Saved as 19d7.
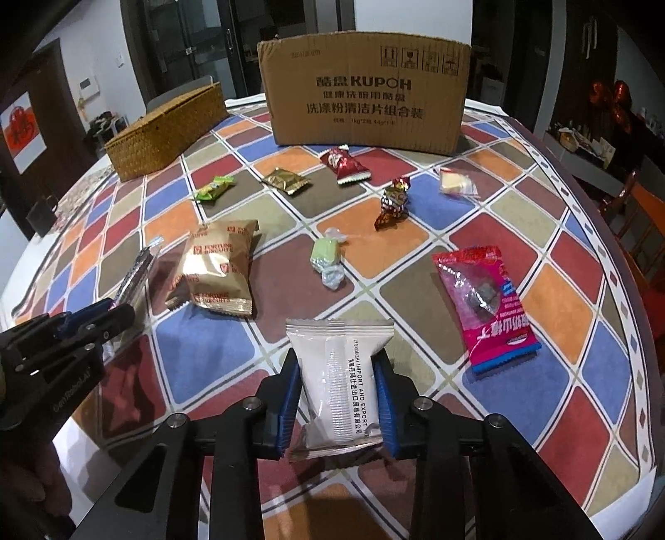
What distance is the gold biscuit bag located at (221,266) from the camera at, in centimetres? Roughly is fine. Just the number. 15
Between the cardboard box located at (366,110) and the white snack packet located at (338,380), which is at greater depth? cardboard box
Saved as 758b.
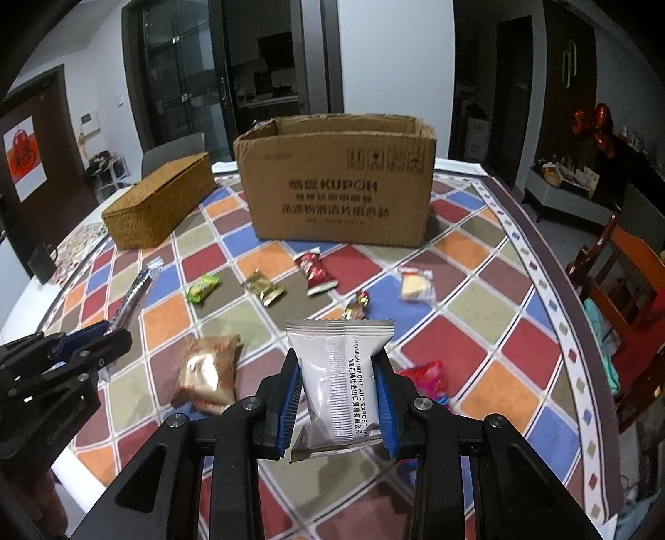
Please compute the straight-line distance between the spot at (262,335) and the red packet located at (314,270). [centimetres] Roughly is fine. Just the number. 9
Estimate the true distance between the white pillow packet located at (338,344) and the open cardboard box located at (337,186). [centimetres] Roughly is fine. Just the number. 22
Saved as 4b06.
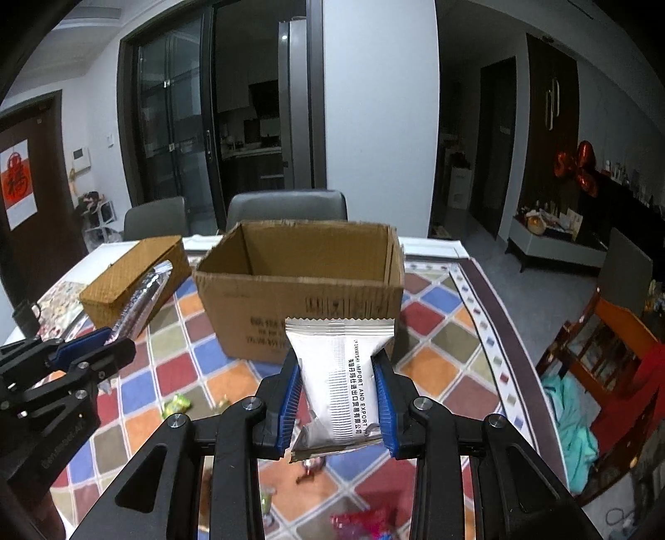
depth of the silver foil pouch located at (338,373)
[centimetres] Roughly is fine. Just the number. 10
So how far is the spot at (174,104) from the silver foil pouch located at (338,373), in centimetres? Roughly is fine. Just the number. 199
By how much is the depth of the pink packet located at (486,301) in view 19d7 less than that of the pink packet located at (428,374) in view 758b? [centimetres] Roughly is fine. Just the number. 6
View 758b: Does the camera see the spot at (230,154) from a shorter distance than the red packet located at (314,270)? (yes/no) No.
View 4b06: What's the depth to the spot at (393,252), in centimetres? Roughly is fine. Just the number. 32
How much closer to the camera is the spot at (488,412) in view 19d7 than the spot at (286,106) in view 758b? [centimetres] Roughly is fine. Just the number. 261
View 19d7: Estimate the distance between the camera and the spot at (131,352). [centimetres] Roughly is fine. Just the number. 15
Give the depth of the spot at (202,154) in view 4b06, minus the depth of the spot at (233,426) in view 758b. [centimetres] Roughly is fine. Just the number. 132
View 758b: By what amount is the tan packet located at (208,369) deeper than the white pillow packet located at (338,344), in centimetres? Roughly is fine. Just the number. 8
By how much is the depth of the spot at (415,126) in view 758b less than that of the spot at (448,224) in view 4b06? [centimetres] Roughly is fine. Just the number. 239
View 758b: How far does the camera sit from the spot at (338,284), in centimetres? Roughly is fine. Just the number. 29
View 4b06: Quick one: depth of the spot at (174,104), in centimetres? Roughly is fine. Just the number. 115
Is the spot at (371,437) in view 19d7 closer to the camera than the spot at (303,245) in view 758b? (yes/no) Yes.
